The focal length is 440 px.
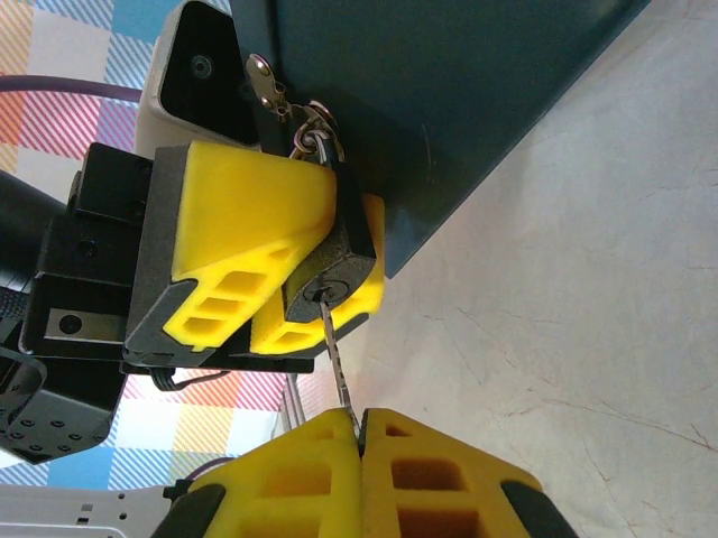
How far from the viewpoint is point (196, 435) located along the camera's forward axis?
73.7 cm

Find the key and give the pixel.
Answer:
(338, 364)

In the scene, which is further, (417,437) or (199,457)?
(199,457)

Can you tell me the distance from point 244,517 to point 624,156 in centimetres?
18.7

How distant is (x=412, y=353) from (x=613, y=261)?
173 mm

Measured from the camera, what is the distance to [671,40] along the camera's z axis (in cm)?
16.4

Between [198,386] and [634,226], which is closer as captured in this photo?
[634,226]

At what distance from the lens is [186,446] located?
736mm

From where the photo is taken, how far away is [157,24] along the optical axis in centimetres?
59.1

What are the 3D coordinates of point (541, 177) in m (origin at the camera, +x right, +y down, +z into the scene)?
(0.094, -0.047, 0.221)

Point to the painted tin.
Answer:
(448, 101)

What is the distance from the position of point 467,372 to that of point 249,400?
577mm

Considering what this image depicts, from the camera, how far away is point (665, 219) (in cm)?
15.4

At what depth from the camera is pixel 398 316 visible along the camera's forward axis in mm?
355

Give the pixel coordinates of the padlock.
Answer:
(332,283)

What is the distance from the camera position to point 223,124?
184 millimetres

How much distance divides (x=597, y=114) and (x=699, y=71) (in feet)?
0.14

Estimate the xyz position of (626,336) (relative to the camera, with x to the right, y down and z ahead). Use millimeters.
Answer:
(100, 24, 160)

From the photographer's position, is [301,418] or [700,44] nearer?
[700,44]

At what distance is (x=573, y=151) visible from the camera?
203 mm
